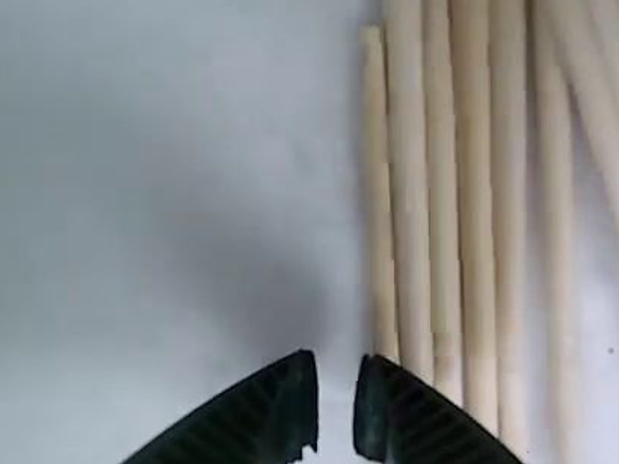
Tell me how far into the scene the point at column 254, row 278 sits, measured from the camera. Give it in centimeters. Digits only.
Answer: 15.6
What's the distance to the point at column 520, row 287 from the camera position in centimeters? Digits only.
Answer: 15.5
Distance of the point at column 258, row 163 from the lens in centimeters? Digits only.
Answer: 15.0
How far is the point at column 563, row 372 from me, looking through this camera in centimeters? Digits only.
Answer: 15.9
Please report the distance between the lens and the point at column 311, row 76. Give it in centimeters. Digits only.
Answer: 14.6
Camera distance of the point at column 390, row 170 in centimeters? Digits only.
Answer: 15.0
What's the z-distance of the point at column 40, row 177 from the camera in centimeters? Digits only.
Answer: 14.9
